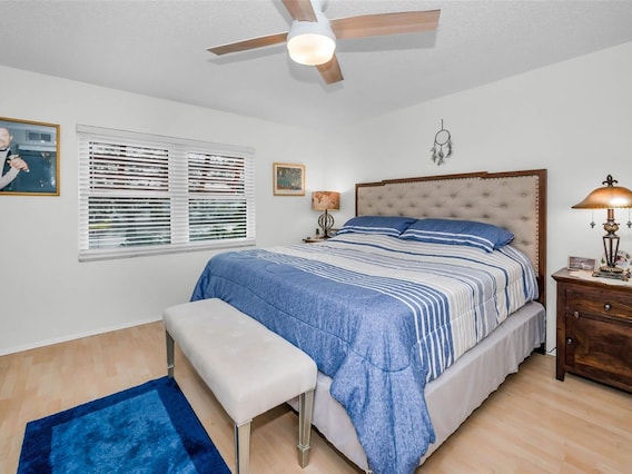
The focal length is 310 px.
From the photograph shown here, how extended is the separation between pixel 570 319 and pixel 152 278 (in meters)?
3.52

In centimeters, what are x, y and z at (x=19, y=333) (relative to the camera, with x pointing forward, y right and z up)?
(248, -247, -80)

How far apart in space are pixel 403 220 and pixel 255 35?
2.05 m

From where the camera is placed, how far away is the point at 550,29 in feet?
6.75

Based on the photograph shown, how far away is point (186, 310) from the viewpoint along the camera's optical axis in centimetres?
196

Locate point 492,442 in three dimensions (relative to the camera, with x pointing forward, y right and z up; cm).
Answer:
(163, 88, -104)

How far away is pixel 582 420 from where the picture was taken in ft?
5.97

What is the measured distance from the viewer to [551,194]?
2.59 metres

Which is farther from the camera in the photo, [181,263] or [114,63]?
[181,263]

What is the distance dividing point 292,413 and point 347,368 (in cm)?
77

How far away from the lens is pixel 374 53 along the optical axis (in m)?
2.32

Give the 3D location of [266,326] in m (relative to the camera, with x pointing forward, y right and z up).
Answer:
(1.83, -0.30, -0.53)

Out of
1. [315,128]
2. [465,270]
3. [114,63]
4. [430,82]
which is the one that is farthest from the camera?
[315,128]

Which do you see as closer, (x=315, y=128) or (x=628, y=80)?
(x=628, y=80)

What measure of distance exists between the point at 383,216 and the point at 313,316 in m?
2.23

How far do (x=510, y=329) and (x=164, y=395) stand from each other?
2.26m

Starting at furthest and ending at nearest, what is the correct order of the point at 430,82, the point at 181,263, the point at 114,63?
the point at 181,263, the point at 430,82, the point at 114,63

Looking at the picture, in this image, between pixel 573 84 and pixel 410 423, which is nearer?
pixel 410 423

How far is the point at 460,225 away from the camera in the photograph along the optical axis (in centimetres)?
268

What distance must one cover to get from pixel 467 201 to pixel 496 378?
1.61m

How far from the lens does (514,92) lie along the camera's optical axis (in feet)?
8.98

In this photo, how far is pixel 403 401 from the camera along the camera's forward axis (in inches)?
47.6

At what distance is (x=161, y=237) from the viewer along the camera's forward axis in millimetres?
3216
